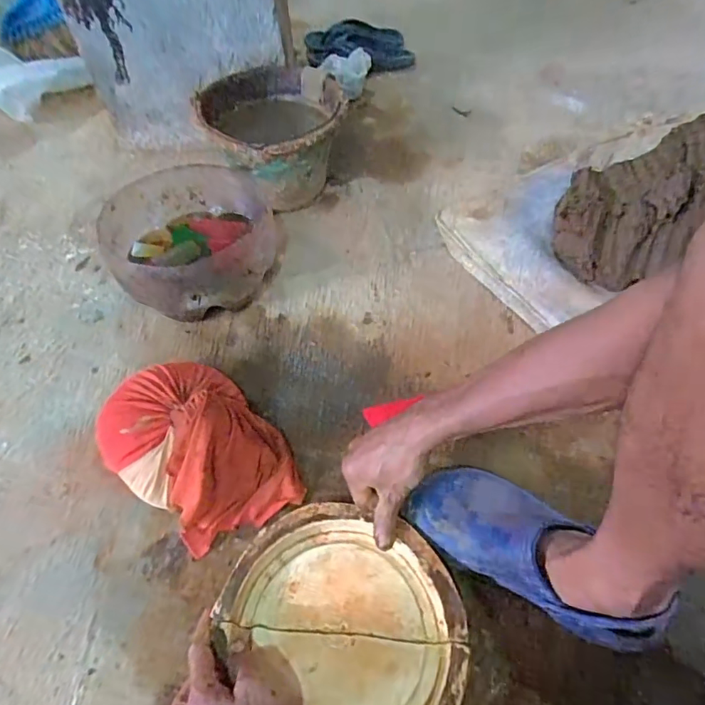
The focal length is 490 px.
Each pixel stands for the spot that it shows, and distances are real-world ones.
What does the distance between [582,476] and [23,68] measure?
1342mm

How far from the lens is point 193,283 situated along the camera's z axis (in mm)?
653

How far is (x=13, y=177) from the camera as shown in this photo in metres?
0.93

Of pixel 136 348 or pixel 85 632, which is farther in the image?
pixel 136 348

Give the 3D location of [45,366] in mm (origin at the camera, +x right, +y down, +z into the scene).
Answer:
(-439, 20, 697)

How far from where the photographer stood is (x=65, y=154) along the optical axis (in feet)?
3.16

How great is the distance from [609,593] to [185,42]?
3.333ft

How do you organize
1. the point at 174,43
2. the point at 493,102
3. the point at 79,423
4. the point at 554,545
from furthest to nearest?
the point at 493,102, the point at 174,43, the point at 79,423, the point at 554,545

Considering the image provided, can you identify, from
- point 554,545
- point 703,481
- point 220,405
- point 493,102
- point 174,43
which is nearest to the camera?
point 703,481

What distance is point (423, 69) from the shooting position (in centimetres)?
125.2

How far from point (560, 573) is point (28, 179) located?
108.3 cm

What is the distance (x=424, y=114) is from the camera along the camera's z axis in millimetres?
1077

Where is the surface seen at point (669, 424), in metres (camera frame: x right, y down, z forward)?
(0.161, 0.037, 0.248)

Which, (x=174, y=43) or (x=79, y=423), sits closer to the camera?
(x=79, y=423)

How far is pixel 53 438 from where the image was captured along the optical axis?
2.072 feet

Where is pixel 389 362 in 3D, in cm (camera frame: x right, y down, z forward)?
(5.3, 1.5, 69.5)

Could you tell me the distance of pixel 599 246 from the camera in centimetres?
73.8

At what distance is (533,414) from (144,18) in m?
0.91

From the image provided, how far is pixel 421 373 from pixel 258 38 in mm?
665

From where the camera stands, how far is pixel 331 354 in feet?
2.31

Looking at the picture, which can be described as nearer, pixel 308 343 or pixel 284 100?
pixel 308 343

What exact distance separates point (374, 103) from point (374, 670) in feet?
3.50

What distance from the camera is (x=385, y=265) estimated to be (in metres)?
0.81
